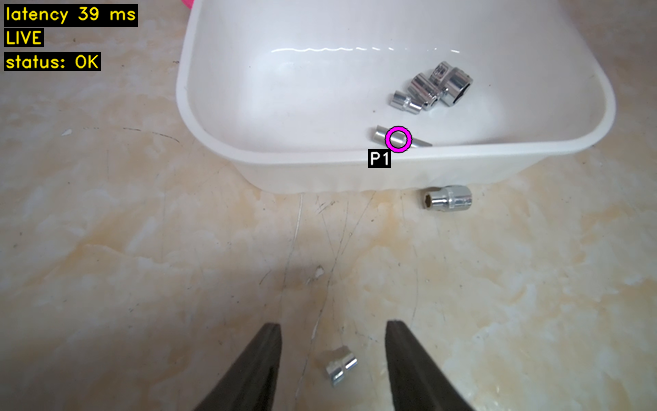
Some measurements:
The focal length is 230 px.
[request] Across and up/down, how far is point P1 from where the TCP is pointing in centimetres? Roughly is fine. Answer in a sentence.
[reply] Relative to where the gripper currently aims, point P1 lies 5 cm right and 5 cm up.
